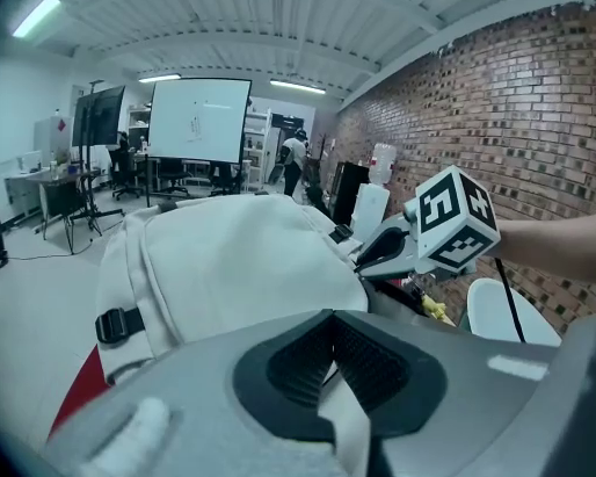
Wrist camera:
**Question:** How much more distant than the spot at pixel (x=443, y=128) is the spot at pixel (x=371, y=190)?
**Answer:** Approximately 70 cm.

**Question:** For this image, is the camera closer to the spot at pixel (x=181, y=125) or not, when compared with the spot at pixel (x=264, y=73)? True or false?
**Answer:** true

**Question:** Determine the distance from the spot at pixel (x=383, y=73) to the spot at pixel (x=418, y=120).
**Answer:** Just about 132 cm.

**Question:** From where the camera stands, is the spot at pixel (x=418, y=120) or the spot at pixel (x=383, y=73) closer?
**Answer:** The spot at pixel (x=418, y=120) is nearer.

**Question:** Compute the depth of the spot at pixel (x=357, y=154) in camera coordinates.
**Answer:** Maybe 254 cm.

**Question:** Give me the direct distance from the spot at pixel (x=181, y=125) to the spot at pixel (x=357, y=154).
**Answer:** They're about 245 cm apart.

**Question:** dist the spot at pixel (x=443, y=128) to the spot at pixel (x=264, y=73)?
**Answer:** I'd say 392 cm.

